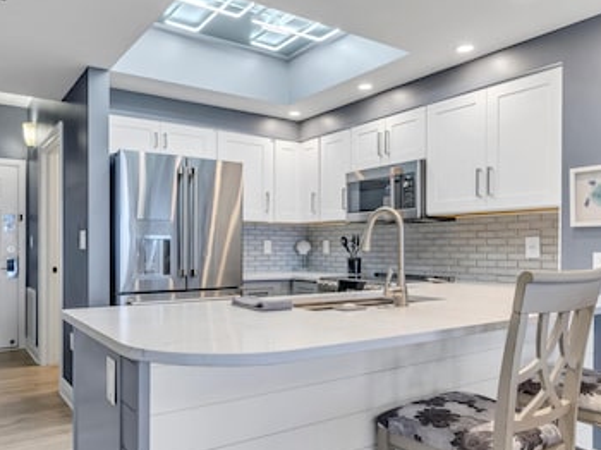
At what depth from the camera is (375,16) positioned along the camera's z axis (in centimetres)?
274

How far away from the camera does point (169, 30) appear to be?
152 inches

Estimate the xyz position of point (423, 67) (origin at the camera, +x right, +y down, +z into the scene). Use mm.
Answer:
(813, -1035, 3555)

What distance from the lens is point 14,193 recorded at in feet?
18.9

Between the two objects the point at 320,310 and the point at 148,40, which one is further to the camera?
the point at 148,40

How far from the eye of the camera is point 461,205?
3389 millimetres

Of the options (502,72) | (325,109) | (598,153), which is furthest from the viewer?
(325,109)

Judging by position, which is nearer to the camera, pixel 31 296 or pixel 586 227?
pixel 586 227

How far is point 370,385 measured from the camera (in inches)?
68.7

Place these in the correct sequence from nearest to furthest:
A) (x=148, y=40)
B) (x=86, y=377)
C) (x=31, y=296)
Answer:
(x=86, y=377), (x=148, y=40), (x=31, y=296)

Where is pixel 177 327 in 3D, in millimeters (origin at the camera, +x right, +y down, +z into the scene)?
(-340, 285, 1454)

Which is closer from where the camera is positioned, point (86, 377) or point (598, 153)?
point (86, 377)

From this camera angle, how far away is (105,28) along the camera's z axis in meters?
2.78

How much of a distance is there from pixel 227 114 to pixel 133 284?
1.85m

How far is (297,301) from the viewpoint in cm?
212

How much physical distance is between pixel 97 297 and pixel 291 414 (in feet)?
7.01

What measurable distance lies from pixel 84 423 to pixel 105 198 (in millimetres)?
1922

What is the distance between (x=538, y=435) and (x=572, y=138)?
6.07 feet

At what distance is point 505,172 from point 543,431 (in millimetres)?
1932

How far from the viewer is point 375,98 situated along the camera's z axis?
164 inches

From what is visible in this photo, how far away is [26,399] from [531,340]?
3.55 metres

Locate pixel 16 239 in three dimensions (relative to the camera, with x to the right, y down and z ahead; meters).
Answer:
(-3.13, 0.17, 5.79)

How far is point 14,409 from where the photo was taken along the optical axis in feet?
12.1
